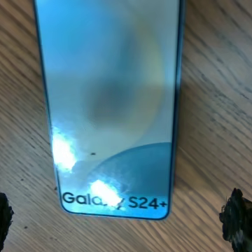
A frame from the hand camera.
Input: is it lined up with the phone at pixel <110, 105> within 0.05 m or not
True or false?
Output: true
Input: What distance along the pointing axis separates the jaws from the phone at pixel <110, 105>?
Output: 0.048 m
